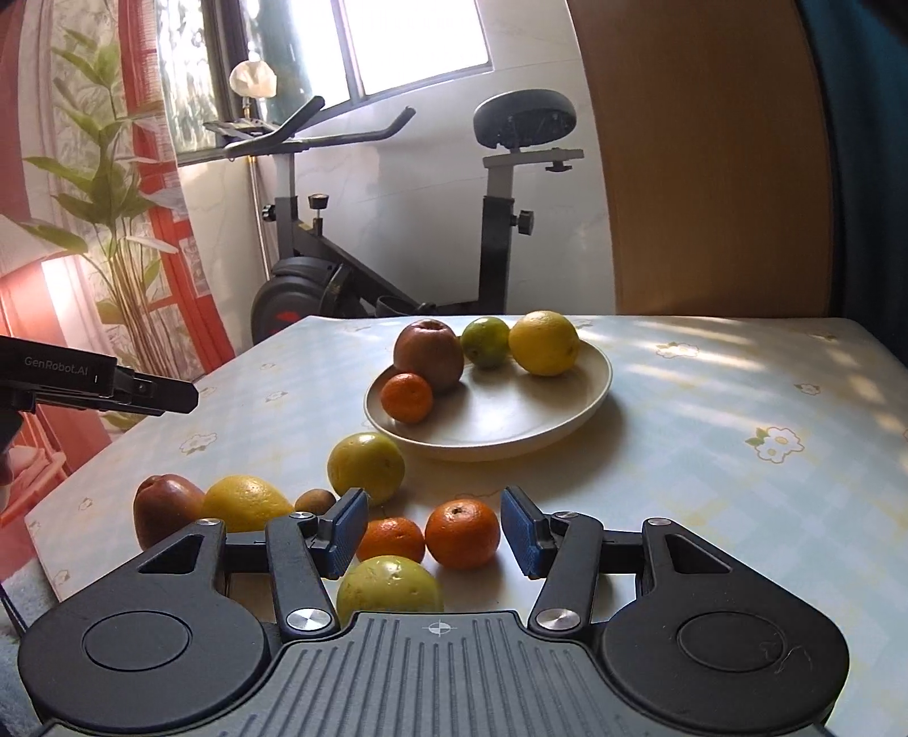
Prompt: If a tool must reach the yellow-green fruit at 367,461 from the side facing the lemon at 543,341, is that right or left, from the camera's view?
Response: right

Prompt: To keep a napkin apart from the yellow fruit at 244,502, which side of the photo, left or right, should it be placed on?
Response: right

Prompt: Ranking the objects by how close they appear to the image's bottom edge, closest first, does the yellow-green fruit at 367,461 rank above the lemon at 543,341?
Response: yes

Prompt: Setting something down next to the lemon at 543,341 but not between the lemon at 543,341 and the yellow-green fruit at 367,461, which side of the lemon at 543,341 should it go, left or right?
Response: right

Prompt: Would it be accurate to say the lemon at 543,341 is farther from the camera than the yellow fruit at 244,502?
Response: yes

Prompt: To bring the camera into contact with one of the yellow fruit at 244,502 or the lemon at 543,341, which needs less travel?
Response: the yellow fruit

